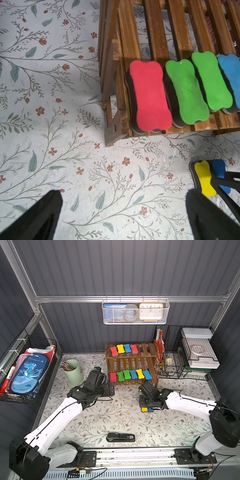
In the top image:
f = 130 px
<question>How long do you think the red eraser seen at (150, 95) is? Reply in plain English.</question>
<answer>The longest side of the red eraser seen at (150, 95) is approximately 6.5 centimeters.</answer>
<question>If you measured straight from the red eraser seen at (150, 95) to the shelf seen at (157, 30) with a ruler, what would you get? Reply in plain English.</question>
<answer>The red eraser seen at (150, 95) and the shelf seen at (157, 30) sit about 10.6 centimeters from each other.</answer>
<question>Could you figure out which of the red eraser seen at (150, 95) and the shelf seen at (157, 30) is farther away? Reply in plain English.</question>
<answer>In terms of distance to the camera, between the red eraser seen at (150, 95) and the shelf seen at (157, 30) the larger belongs to the shelf.</answer>
